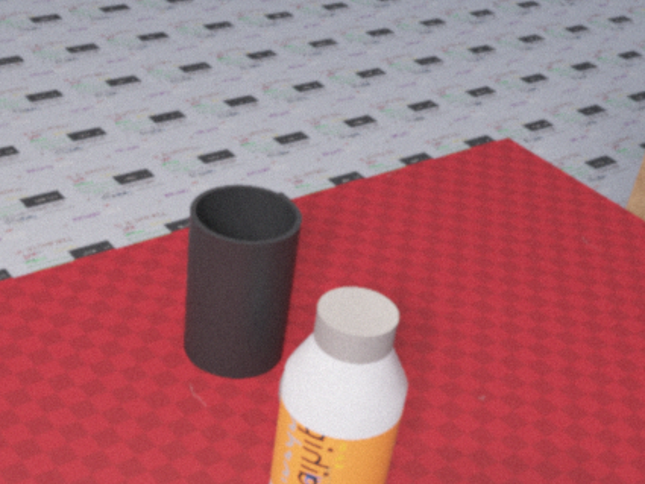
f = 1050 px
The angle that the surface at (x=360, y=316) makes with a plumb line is 90°.
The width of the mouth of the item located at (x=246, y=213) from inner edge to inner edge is 46 mm.
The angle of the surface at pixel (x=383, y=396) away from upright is 28°.
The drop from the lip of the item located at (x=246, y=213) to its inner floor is 76 mm.
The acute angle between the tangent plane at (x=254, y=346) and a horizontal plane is 89°.
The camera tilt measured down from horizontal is 32°.
